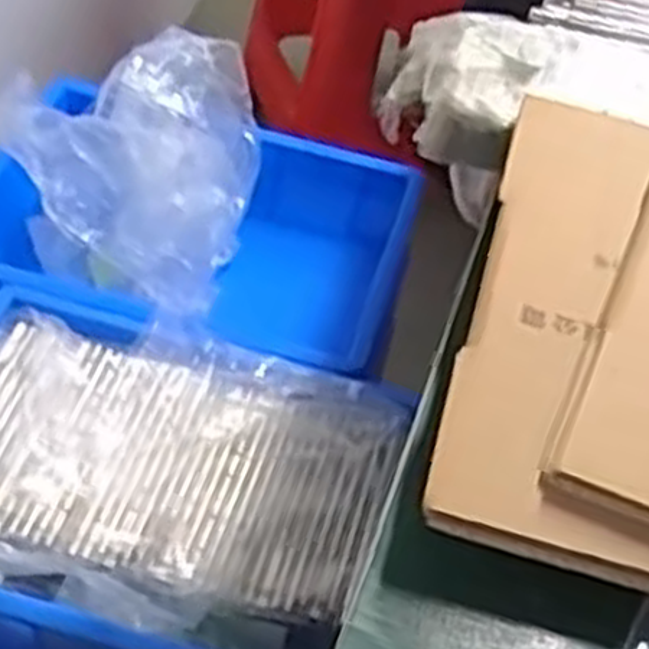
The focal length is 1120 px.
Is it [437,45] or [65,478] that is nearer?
[437,45]

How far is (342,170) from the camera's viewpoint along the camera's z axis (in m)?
1.230

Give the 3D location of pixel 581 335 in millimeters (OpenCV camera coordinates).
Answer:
(117, 5, 510)

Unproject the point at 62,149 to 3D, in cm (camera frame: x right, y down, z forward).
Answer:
(-24.1, -16.0, 104.4)

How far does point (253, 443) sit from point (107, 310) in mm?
194

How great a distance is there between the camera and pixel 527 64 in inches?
26.62

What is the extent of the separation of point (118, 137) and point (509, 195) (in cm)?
56.6

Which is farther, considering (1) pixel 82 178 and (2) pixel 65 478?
(1) pixel 82 178

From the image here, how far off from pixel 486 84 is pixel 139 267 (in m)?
0.478

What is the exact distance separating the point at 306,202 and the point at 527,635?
86.6cm

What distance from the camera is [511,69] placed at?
665mm

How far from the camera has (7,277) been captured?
1.025 meters

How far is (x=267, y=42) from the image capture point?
6.223ft

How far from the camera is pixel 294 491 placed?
2.800 ft

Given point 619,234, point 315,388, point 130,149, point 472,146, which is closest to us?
point 619,234

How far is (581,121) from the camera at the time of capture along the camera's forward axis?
2.030 feet

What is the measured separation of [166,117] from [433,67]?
1.562ft

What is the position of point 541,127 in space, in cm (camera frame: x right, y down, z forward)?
(11.7, -10.5, 61.5)

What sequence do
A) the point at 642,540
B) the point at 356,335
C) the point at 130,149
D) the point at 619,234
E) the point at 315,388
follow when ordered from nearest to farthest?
the point at 642,540
the point at 619,234
the point at 315,388
the point at 130,149
the point at 356,335

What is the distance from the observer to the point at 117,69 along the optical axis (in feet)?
3.477

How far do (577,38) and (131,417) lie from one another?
46.2 centimetres

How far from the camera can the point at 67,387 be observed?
3.035 ft

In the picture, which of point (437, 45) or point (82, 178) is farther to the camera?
point (82, 178)
